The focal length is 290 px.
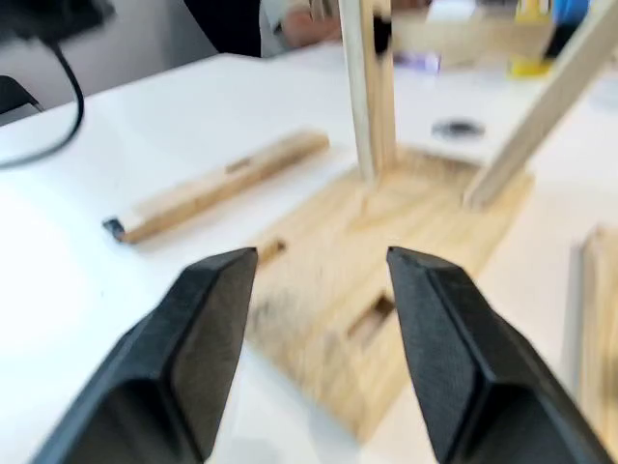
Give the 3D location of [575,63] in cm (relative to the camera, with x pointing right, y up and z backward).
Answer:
(12.6, 8.8, -13.8)

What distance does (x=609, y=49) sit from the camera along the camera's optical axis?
12.8cm

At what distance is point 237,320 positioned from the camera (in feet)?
0.27

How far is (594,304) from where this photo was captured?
160 millimetres

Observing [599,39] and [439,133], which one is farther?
[439,133]

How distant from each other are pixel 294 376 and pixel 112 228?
0.21 meters

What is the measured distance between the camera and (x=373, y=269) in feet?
0.59

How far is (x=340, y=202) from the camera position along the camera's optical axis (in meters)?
0.23

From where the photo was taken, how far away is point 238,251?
9.3cm

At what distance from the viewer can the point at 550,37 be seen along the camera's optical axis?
14.8 centimetres

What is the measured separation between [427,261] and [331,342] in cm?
8.3

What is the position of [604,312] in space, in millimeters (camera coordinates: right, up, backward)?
(156, -35, -155)

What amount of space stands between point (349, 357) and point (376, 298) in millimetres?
38

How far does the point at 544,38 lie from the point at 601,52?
30mm

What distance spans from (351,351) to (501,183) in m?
0.14

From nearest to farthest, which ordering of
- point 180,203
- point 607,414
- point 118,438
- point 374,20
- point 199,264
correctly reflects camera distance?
point 118,438
point 199,264
point 607,414
point 374,20
point 180,203

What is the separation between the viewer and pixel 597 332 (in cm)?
14.8

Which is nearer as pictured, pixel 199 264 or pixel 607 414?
pixel 199 264

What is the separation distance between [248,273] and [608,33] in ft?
0.61

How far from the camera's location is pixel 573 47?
137 millimetres

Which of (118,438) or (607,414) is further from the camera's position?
(607,414)

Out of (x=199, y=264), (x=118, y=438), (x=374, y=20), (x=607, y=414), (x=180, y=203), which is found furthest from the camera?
(x=180, y=203)

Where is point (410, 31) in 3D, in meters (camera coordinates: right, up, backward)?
(0.063, 0.138, -0.188)
